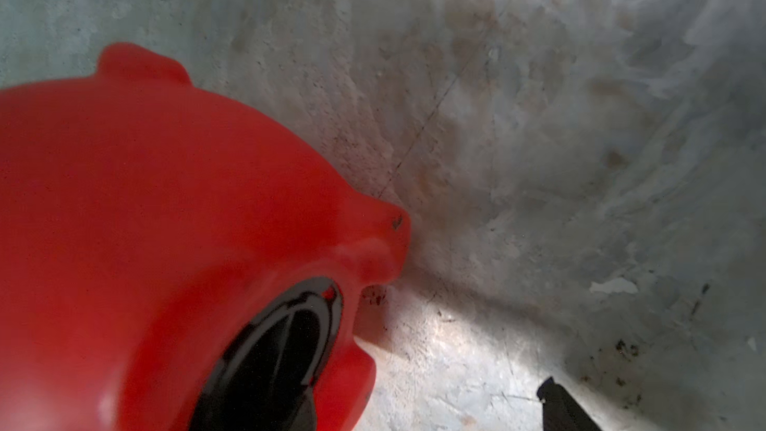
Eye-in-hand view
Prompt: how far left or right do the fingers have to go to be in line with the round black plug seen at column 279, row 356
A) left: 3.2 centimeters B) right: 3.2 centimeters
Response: A) left: 3.2 centimeters

